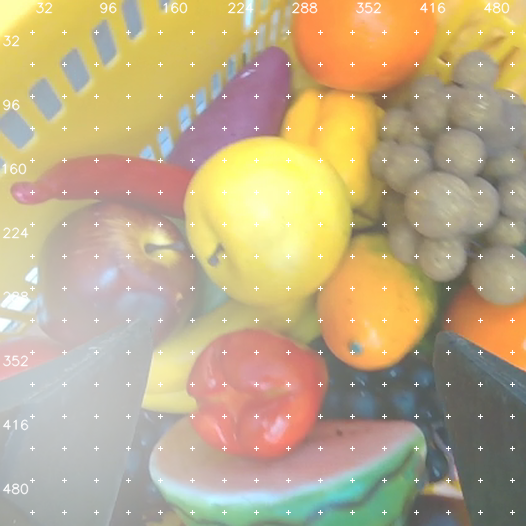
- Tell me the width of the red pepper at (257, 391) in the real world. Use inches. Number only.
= 2.4
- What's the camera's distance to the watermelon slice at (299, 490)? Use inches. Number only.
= 7.8
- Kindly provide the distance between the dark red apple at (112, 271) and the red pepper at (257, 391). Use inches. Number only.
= 3.3
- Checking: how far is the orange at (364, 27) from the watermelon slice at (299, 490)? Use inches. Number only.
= 8.5
